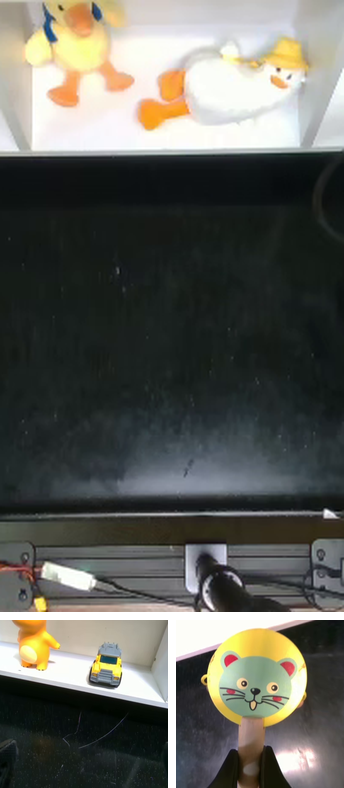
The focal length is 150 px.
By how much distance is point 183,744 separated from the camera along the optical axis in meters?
0.241

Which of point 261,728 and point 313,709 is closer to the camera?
point 261,728

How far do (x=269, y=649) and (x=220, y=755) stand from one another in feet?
0.691

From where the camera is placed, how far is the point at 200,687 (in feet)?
0.794

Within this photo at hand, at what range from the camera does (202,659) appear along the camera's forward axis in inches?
9.47

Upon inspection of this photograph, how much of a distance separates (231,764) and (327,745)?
0.678 feet

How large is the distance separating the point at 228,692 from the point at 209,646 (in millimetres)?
98

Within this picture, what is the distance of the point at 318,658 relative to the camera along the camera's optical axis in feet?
0.809

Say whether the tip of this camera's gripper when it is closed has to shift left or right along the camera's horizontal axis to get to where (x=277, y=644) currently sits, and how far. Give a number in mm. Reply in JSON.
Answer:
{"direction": "right", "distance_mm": 22}

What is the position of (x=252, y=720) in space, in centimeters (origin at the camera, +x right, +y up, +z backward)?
(-0.4, -0.9, -8.2)

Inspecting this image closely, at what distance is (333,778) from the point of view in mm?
245

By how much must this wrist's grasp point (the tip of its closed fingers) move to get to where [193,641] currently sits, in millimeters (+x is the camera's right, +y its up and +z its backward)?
(-56, 98, -54)

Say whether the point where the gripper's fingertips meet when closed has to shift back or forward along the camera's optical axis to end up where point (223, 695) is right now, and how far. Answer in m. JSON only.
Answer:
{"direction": "back", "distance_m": 0.018}

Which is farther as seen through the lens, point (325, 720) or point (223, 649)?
point (325, 720)

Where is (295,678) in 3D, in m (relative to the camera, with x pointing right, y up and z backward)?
(0.017, 0.013, -0.080)

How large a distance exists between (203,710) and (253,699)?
0.186 meters

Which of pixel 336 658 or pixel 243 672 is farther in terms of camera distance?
pixel 336 658

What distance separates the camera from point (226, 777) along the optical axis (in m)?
0.066

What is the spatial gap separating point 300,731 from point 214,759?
0.145m

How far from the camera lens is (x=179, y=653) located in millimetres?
151

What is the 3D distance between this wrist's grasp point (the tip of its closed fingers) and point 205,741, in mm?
166

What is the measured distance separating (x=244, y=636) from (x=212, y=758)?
219mm

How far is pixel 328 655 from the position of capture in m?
0.247

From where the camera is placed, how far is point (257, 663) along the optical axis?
2.99 inches

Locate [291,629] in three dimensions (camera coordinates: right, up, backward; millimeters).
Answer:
(47, 114, -244)
